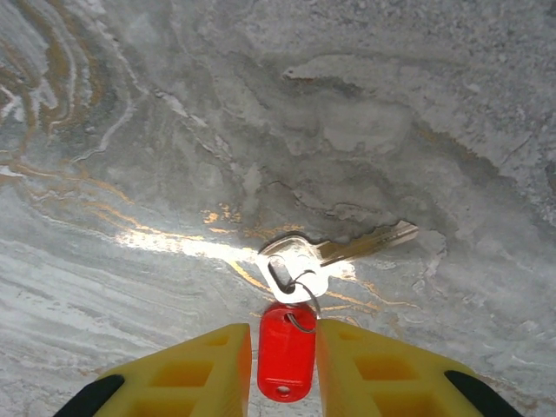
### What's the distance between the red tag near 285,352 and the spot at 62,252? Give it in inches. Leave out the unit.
3.6

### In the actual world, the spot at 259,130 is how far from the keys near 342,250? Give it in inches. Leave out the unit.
1.9

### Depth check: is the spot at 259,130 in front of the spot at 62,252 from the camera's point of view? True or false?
True

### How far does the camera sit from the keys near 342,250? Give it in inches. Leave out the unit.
4.5

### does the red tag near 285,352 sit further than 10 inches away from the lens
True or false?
False

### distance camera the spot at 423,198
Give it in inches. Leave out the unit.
4.1

